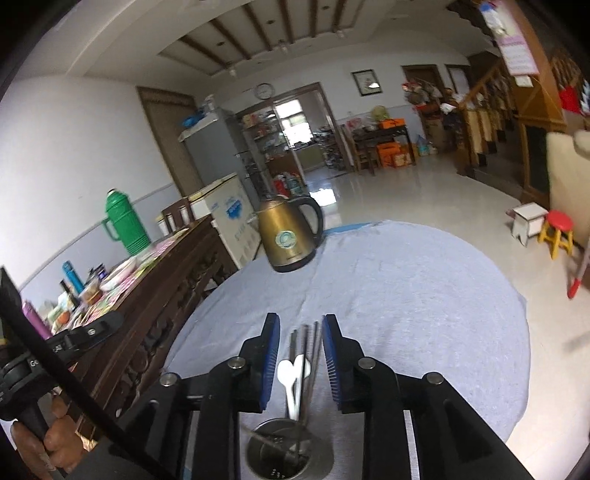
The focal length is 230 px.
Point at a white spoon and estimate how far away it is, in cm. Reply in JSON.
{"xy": [285, 369], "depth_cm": 38.4}
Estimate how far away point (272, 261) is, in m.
0.697
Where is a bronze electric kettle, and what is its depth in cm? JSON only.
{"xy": [290, 242], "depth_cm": 64.1}
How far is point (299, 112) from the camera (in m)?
3.966
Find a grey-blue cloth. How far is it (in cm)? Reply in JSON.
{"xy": [423, 300], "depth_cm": 39.1}
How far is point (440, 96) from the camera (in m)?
3.154
